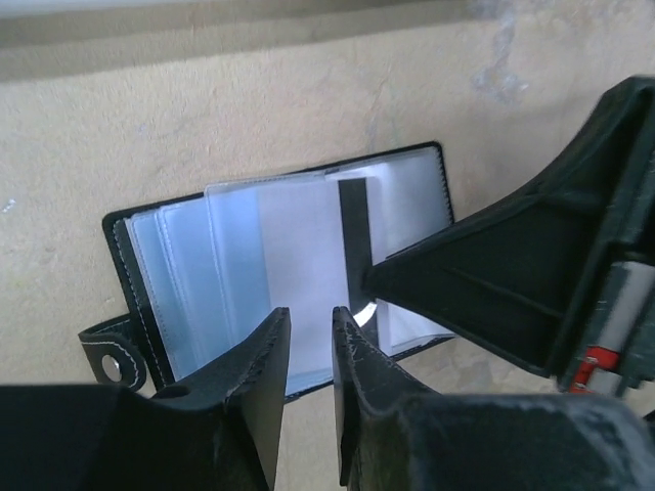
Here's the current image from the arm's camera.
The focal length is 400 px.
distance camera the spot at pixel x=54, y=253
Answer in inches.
6.0
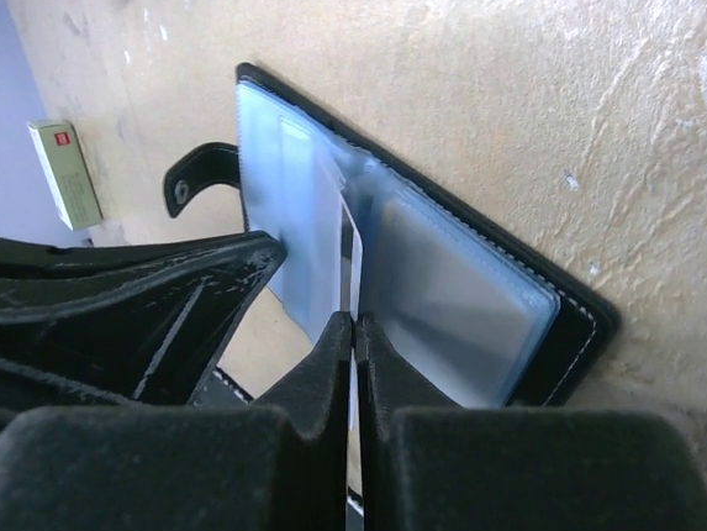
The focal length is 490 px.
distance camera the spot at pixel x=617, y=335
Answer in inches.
4.2
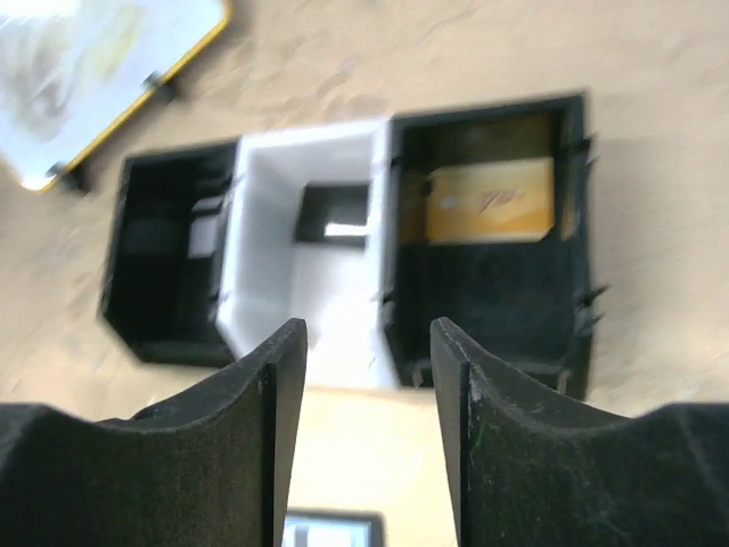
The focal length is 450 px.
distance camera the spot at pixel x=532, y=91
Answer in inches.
13.6
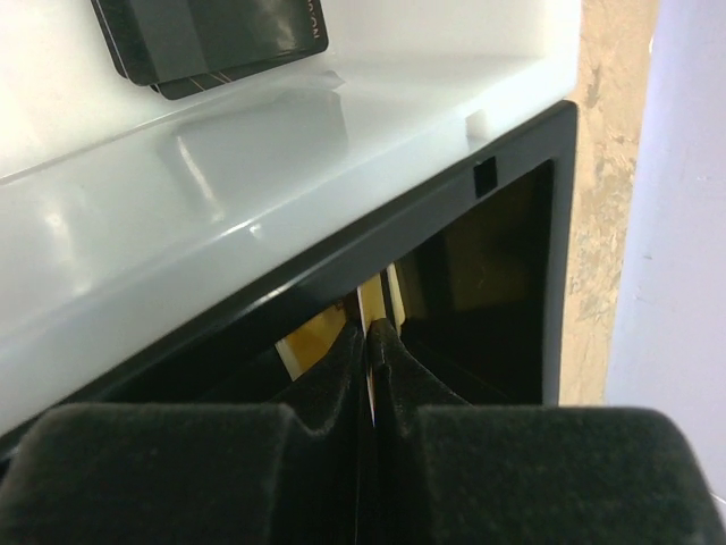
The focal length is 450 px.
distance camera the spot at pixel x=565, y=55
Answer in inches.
3.6
